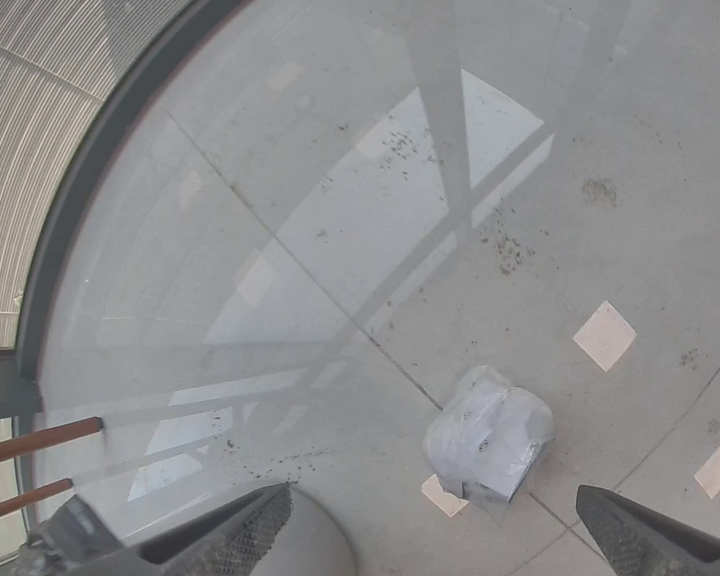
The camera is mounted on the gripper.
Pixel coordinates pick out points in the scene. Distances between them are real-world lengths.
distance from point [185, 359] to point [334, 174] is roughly 27.8 cm
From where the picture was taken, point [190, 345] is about 35.8 cm away.
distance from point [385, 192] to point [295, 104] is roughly 18.1 cm
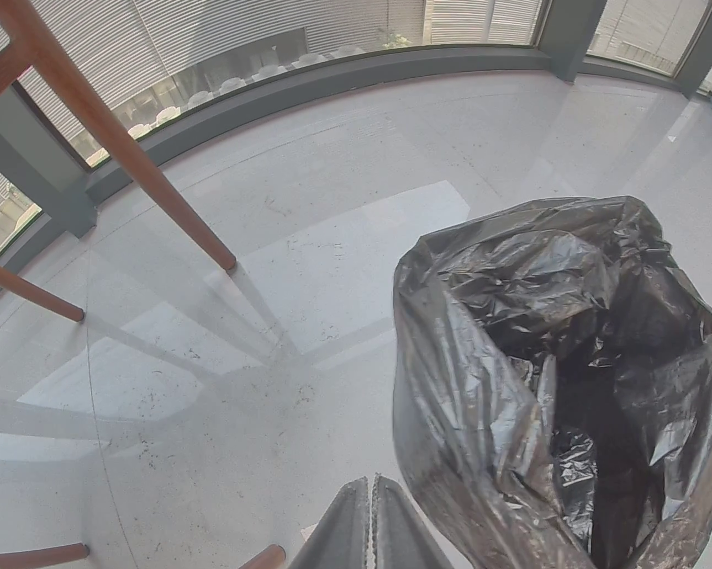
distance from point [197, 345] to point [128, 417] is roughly 16.2 cm
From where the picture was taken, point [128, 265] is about 46.5 cm away.
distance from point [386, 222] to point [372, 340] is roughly 19.6 cm
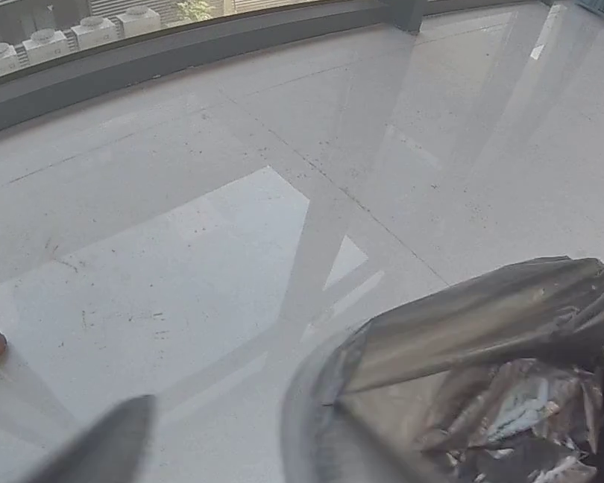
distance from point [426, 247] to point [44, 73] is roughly 66.0 cm
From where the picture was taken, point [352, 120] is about 66.2 cm away.
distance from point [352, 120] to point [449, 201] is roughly 21.7 cm
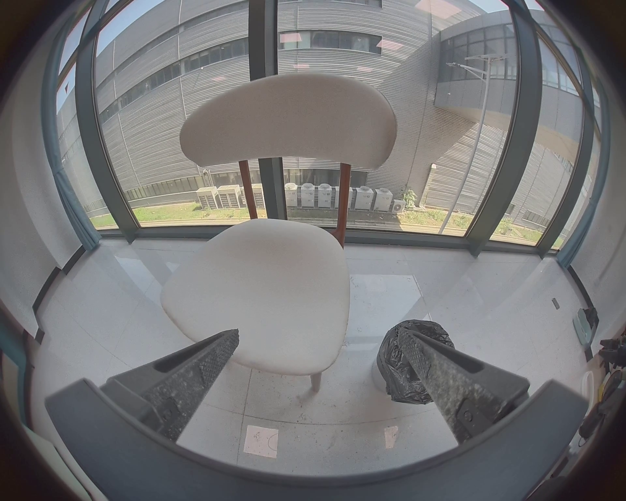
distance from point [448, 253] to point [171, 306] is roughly 146.7 cm
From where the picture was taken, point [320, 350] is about 23.5 cm away.
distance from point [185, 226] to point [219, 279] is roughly 115.6 cm
